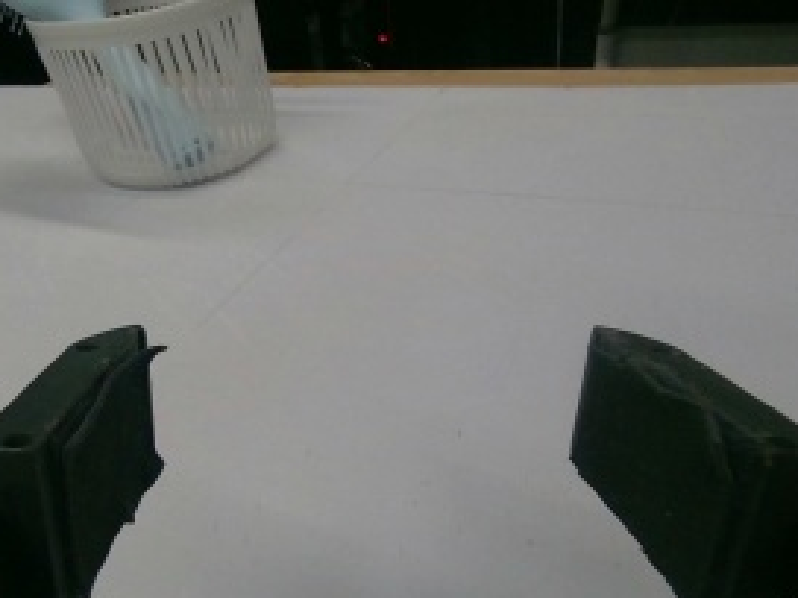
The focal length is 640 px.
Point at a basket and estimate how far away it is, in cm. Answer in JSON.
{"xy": [156, 68], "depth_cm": 32.3}
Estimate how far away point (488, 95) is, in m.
0.41
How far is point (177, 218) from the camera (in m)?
0.34
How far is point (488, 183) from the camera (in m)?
0.31
